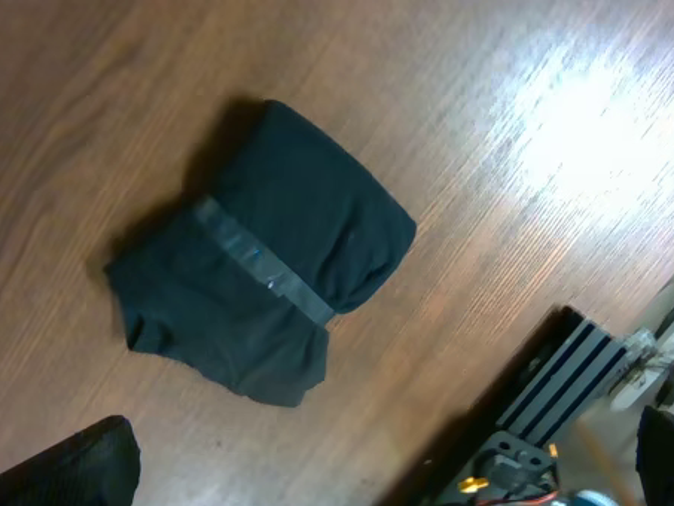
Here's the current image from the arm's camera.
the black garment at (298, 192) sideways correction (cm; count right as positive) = -3.8
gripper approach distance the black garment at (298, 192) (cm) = 17.8
